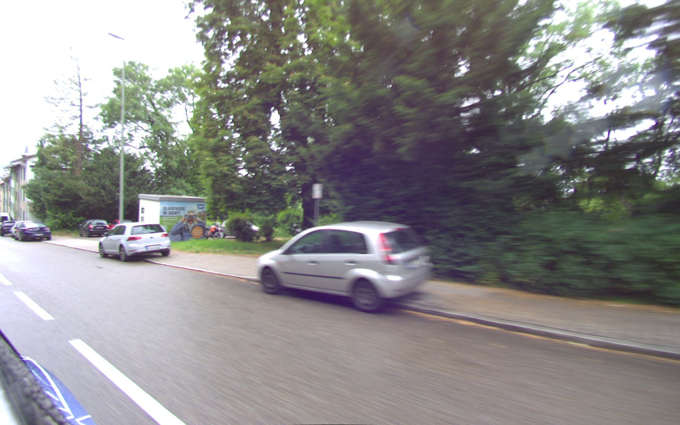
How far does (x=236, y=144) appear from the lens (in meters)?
16.4

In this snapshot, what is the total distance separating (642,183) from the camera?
6.37 metres

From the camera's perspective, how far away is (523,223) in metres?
7.19

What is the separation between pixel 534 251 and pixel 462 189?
1.84m

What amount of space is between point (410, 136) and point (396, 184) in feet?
4.95

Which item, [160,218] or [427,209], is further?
[160,218]

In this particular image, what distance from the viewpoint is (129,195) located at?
3488 centimetres

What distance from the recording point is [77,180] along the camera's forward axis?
36728mm

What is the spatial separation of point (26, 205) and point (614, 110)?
56.8 metres

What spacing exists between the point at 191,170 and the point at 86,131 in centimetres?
1274

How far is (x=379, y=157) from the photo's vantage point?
8.88 m

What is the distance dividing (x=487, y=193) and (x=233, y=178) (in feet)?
37.4

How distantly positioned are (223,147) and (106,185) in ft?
84.6

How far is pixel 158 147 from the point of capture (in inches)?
1653

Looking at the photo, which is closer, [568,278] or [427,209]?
[568,278]

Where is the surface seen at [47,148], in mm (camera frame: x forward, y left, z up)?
(40282, 32759, 6990)

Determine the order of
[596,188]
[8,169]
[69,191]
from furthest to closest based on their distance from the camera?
[8,169] > [69,191] > [596,188]

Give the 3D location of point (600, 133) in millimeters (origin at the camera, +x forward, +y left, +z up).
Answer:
(6297, -4737, 1347)

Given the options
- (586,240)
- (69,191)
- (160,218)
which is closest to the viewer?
(586,240)

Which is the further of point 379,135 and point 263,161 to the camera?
point 263,161

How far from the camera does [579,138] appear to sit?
22.2 ft

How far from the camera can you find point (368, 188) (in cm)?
927

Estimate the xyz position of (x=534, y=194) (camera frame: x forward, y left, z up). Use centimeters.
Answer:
(707, -400, 33)
